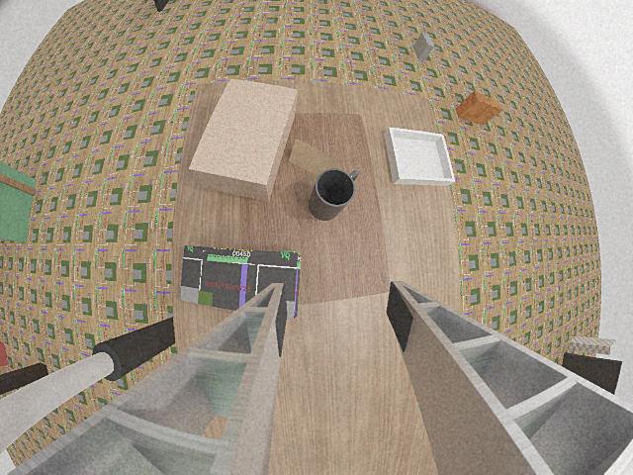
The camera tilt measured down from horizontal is 78 degrees.
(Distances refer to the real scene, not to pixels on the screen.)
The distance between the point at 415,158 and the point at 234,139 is 40cm.
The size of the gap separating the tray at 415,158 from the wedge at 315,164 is 13cm.
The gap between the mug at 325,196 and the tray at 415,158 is 10cm.
